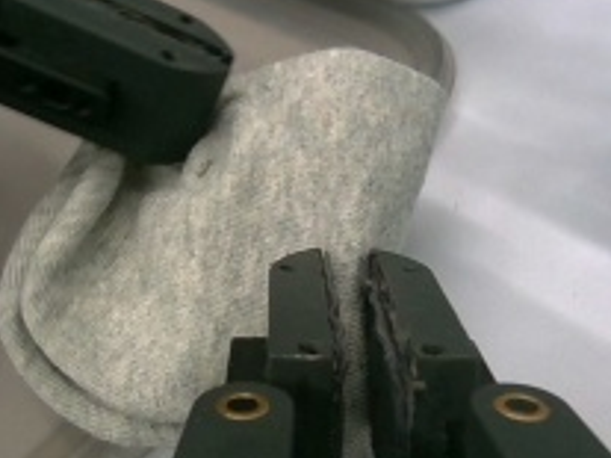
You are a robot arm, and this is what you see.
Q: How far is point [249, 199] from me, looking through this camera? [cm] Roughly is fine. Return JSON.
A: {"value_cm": 10}
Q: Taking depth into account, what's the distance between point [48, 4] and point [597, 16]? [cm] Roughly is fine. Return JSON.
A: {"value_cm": 14}
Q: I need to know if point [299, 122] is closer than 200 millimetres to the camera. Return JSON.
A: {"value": true}
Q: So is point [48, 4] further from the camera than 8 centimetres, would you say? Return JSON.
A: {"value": true}
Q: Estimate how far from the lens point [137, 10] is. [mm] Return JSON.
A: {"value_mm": 118}
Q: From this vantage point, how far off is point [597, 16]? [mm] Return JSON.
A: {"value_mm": 175}
